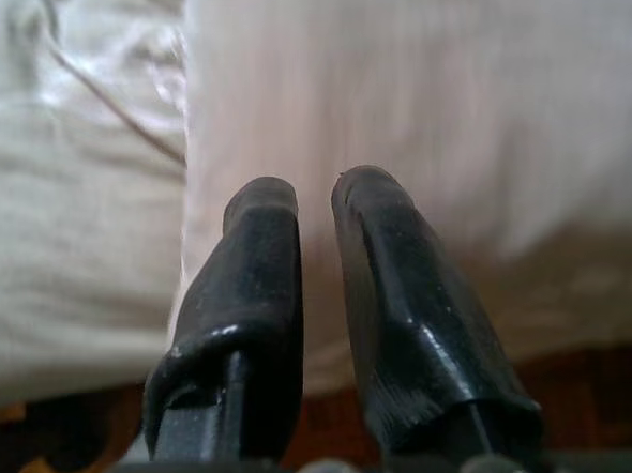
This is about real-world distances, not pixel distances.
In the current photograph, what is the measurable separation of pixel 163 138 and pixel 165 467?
21.2 cm

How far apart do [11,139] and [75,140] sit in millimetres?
38

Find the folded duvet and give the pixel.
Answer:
(415, 101)

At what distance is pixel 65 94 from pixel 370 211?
0.801 feet

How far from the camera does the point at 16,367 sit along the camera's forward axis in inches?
9.15

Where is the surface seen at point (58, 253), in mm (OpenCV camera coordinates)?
(-144, 9, 234)

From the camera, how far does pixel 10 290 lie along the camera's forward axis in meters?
0.232

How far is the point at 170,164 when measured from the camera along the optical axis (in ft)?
0.779

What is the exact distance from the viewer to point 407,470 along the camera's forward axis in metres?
0.063

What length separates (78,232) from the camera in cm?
23.5

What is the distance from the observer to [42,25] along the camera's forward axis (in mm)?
248

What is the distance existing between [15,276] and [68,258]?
0.031m

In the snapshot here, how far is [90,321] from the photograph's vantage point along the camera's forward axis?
231 millimetres

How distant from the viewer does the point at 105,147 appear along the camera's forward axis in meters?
0.240

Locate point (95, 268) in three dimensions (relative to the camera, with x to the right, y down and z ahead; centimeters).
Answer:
(-12.3, 1.7, 23.4)
